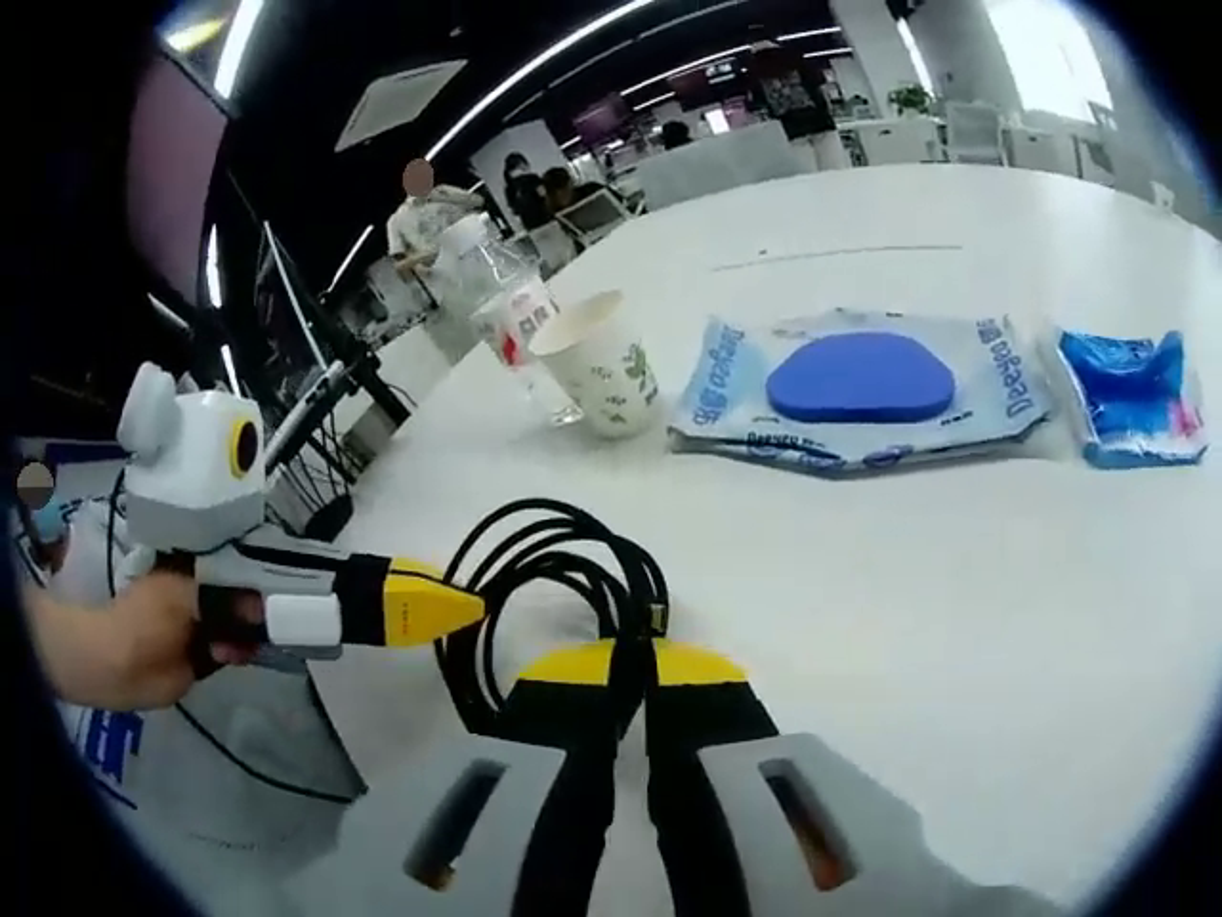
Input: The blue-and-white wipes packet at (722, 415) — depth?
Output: About 9.0 inches.
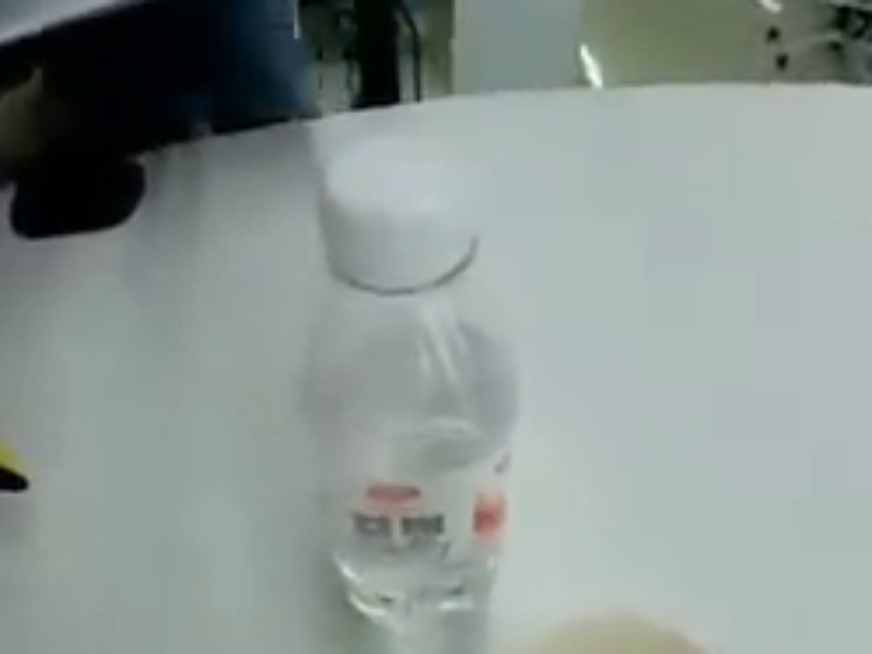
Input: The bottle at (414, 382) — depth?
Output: About 6.4 inches.
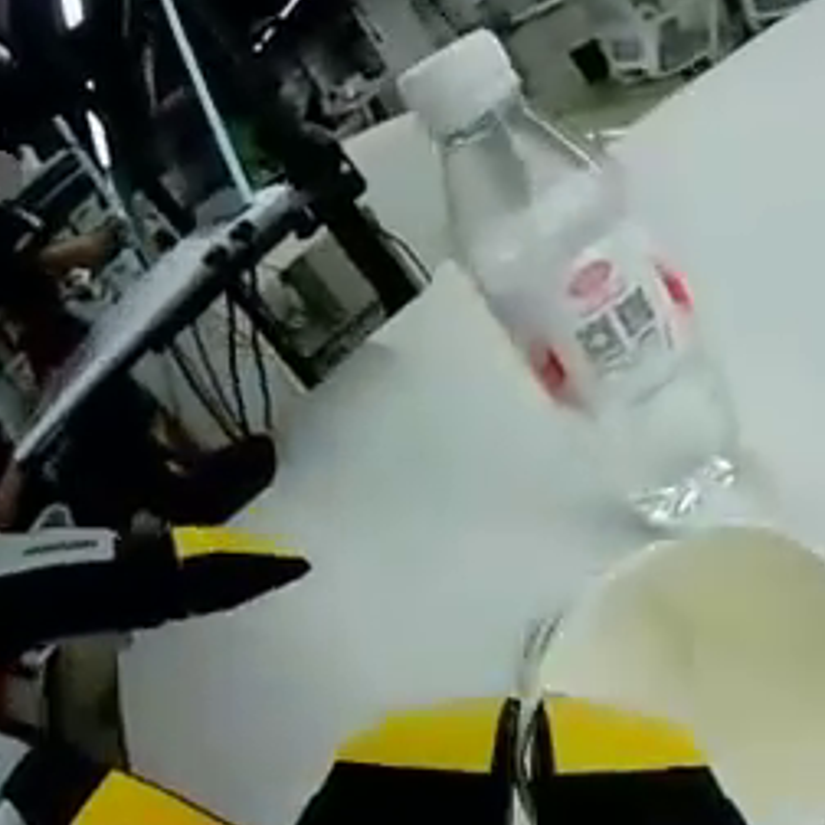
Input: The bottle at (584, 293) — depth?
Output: About 7.5 inches.
